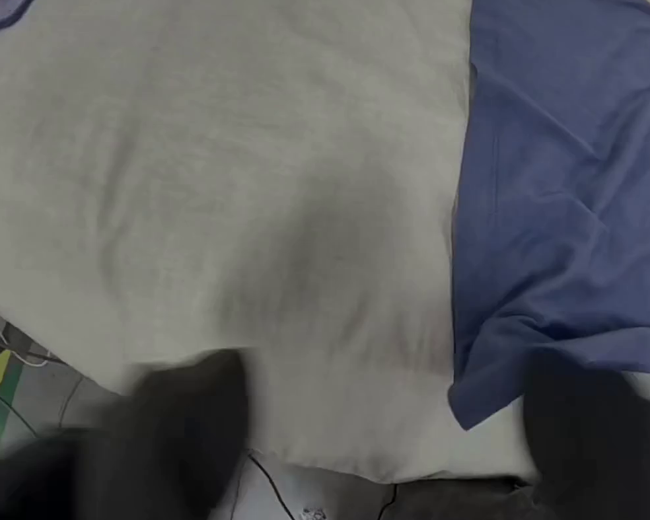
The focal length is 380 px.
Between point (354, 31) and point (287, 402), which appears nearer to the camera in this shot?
point (287, 402)

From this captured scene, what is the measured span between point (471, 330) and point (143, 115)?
0.772ft

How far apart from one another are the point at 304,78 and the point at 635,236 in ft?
0.82

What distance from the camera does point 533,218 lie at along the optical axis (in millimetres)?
199

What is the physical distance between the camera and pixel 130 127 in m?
0.21

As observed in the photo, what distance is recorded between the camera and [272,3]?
24.9 cm

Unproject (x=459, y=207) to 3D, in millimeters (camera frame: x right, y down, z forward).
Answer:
(76, -29, 203)

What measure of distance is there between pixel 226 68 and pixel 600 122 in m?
0.28

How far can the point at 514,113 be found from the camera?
0.725 feet

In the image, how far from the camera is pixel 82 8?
25.2 cm

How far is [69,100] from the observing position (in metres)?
0.22

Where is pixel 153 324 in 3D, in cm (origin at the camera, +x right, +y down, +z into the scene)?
(-9.5, 3.8, 19.6)

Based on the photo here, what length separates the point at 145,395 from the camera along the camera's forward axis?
0.07m

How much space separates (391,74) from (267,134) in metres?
0.10

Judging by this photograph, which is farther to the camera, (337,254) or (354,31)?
(354,31)

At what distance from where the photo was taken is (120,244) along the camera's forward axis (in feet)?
0.66

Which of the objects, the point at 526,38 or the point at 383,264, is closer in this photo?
the point at 383,264

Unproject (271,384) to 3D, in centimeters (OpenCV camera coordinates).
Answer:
(-3.0, 6.7, 19.5)

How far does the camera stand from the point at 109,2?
253mm

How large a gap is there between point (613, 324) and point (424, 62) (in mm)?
219

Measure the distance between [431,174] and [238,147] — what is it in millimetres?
114
